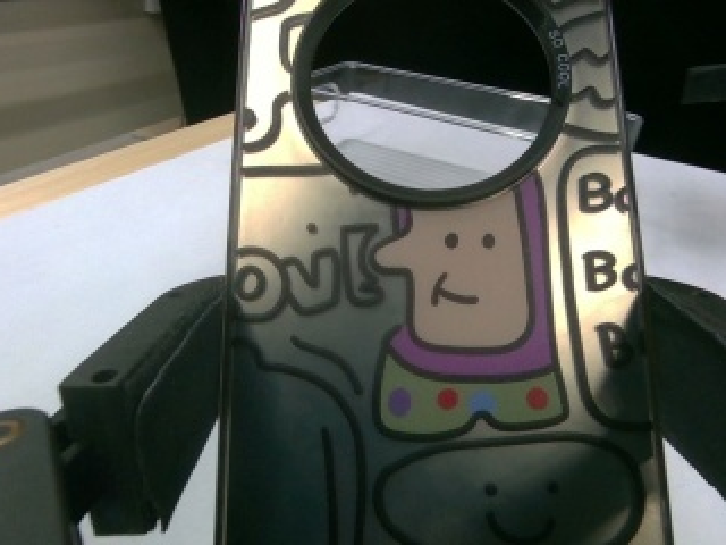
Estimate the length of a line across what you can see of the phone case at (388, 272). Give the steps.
Real size ≈ 6.9 cm
Edge pixels: (228, 272), (638, 272)
Size in the image = 638 − 228 = 410 px
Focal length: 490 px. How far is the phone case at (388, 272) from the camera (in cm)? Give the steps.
Distance from the camera = focal length × real size / size in the image = 490 × 6.9 / 410 = 8.2 cm
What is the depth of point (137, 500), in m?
0.06
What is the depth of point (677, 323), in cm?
7.6
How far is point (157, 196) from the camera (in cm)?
37.0
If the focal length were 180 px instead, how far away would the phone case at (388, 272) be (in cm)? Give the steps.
Distance from the camera = focal length × real size / size in the image = 180 × 6.9 / 410 = 3.0 cm
